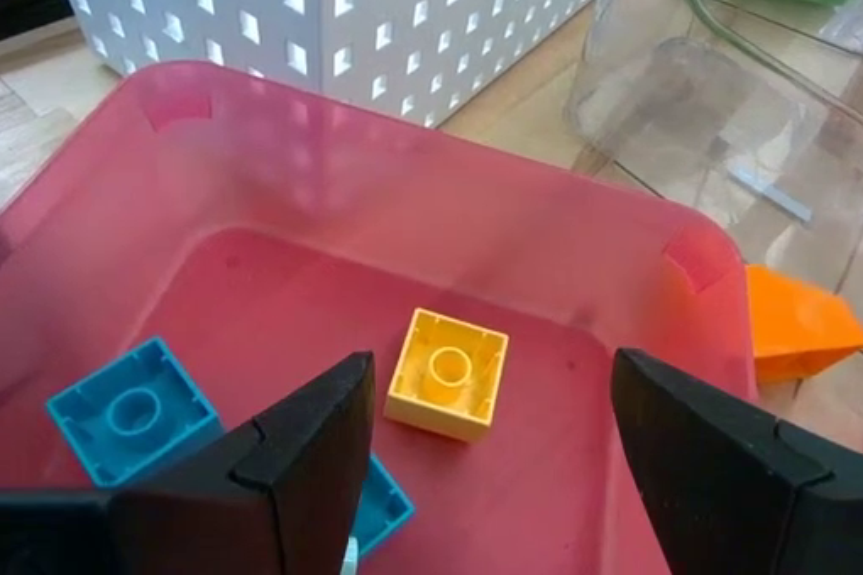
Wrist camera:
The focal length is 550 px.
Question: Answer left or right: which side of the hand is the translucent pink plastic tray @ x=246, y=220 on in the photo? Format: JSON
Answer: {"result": "left"}

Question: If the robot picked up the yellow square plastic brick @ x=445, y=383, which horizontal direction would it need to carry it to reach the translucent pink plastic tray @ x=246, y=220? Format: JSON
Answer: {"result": "left"}

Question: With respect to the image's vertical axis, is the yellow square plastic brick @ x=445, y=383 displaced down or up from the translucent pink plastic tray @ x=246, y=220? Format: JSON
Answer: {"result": "down"}

